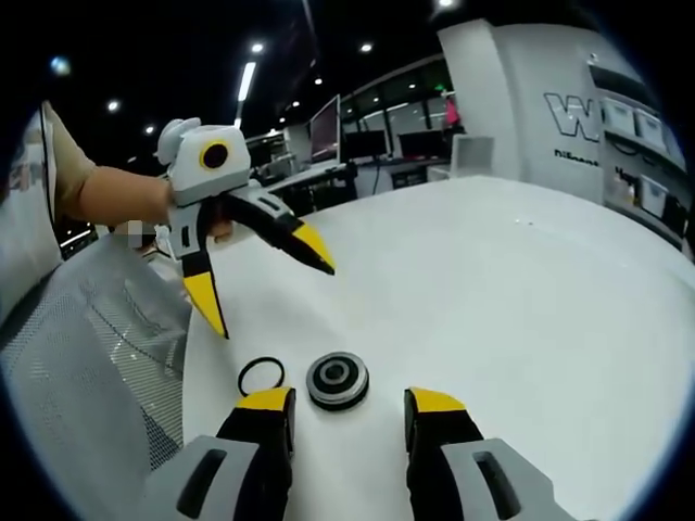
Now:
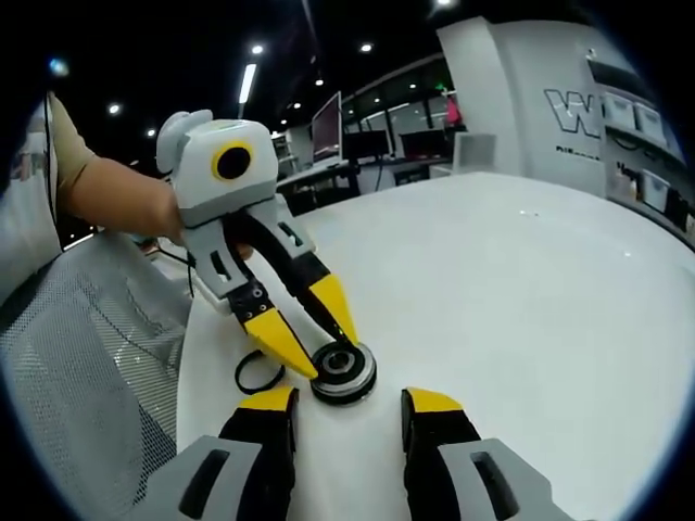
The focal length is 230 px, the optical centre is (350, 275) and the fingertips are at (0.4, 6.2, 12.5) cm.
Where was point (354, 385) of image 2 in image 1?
[349, 394]
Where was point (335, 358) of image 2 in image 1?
[331, 369]
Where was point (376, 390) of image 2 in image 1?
[369, 397]
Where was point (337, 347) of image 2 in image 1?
[333, 358]
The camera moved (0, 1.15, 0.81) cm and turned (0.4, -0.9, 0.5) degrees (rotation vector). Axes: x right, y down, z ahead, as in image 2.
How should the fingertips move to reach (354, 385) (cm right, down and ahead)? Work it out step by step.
In image 1: (349, 394)
Lens distortion: too large to triangulate
Estimated depth ≈ 11.8 cm
Right of the camera ≈ 0.2 cm
Down from the camera ≈ 6.1 cm
Offset = (right, down, depth) - fingertips = (0.2, 6.1, 11.8) - (0.4, 6.2, 12.5) = (-0.2, -0.1, -0.7) cm
Between the fingers? yes
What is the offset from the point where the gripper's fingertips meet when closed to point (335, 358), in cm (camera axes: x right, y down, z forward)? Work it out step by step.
In image 1: (331, 369)
Lens distortion: too large to triangulate
Estimated depth ≈ 13.4 cm
Right of the camera ≈ -1.0 cm
Down from the camera ≈ 5.1 cm
Offset = (right, down, depth) - fingertips = (-1.0, 5.1, 13.4) - (0.4, 6.2, 12.5) = (-1.4, -1.1, 0.9) cm
Between the fingers? maybe
